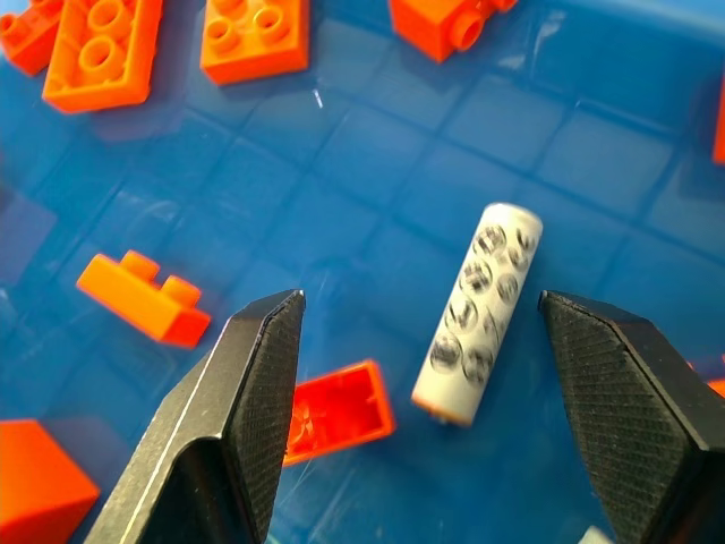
Between point [341, 111] and point [212, 398], the one more in the foreground is point [212, 398].
As the crow flies, the battery at [476, 312] to point [31, 287] is 14.3 centimetres.
The distance from the camera to the battery at [476, 312] comes out to 9.8 centimetres.
Between point [625, 358] and point [554, 110], the nearer to the camera turns out to be point [625, 358].
Relative to the camera, point [31, 287] sits at a depth of 14.7 centimetres.
Point [113, 52] lies at roughly 14.6 centimetres from the camera.
The distance separating point [212, 398] and point [501, 190] is roughly 8.8 centimetres.
The depth at point [501, 190] is 11.7 centimetres.
